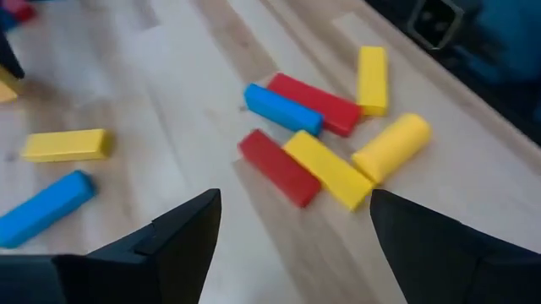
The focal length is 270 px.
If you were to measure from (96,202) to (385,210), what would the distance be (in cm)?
24.0

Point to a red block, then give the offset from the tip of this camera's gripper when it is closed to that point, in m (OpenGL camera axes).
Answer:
[279, 165], offset (-0.005, 0.010, -0.113)

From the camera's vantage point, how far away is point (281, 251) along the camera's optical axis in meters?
0.205

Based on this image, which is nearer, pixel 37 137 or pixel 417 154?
pixel 417 154

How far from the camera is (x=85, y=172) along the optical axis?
25.1 cm

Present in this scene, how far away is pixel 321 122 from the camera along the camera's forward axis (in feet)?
0.761

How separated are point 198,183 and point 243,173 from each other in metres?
0.040

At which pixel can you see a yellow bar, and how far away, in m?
[328,169], 0.217 m

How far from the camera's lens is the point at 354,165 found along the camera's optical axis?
22.3 cm

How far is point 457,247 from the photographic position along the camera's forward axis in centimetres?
6.3

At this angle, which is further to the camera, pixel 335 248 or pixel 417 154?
pixel 417 154

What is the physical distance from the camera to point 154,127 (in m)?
0.269

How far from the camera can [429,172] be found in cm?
22.3

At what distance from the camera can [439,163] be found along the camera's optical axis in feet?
0.742

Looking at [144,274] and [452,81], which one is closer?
[144,274]

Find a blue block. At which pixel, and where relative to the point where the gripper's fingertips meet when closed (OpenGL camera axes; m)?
(283, 107), offset (-0.001, 0.060, -0.130)

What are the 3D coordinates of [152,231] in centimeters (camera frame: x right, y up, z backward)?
(-3.0, -1.9, -6.8)

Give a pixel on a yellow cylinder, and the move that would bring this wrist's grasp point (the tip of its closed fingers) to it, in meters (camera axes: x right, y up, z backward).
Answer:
(390, 148), offset (0.079, 0.024, -0.097)

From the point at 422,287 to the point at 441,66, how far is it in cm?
26.5

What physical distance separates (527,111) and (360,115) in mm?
145

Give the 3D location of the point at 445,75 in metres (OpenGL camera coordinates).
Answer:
(0.170, 0.078, -0.266)
